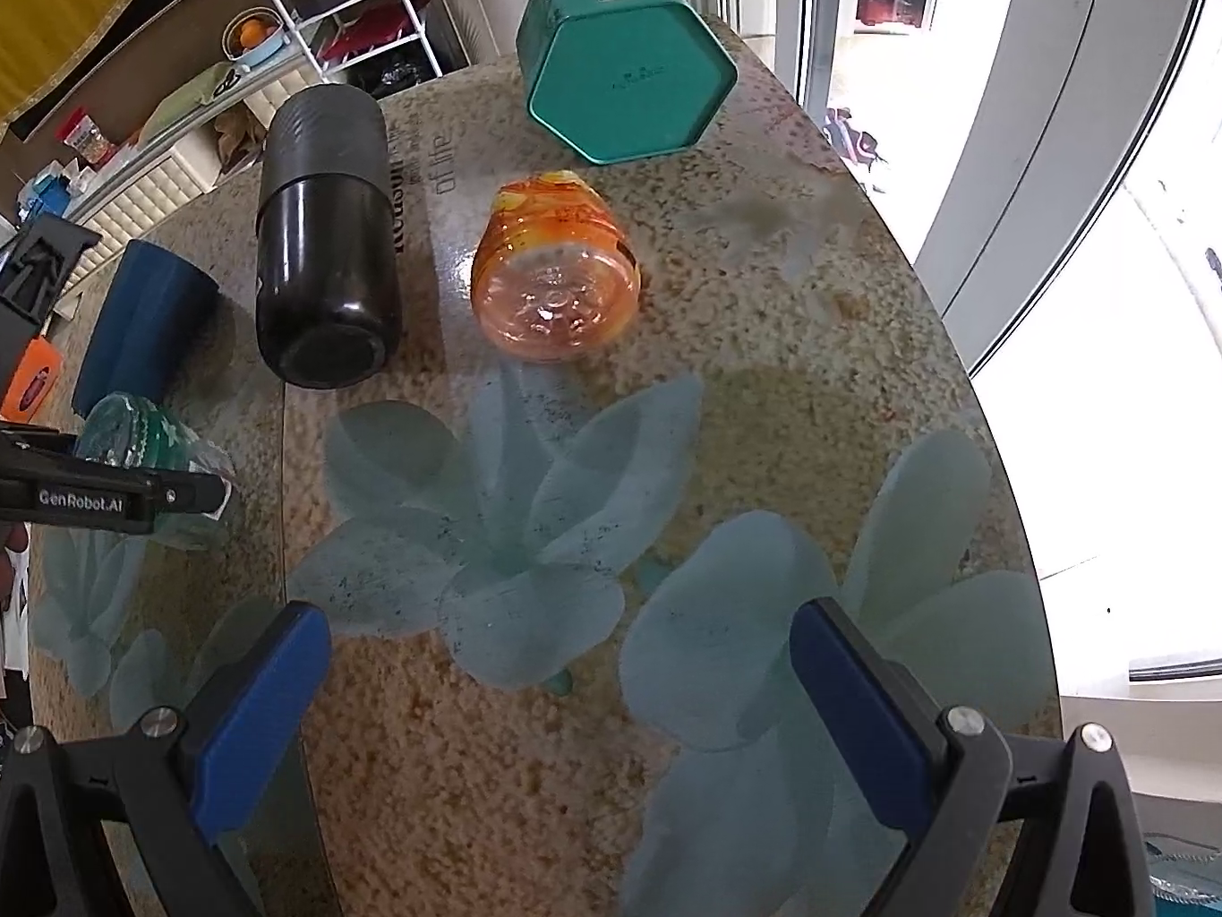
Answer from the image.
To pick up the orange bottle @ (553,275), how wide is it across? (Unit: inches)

Around 2.4 inches

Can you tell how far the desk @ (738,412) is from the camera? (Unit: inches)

Around 8.4 inches

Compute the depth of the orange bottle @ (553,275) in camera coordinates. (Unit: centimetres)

Around 19.0 centimetres

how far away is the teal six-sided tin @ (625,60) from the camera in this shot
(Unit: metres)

Around 0.210 metres

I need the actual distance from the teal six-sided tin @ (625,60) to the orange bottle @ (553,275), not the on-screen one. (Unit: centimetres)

Around 12.4 centimetres

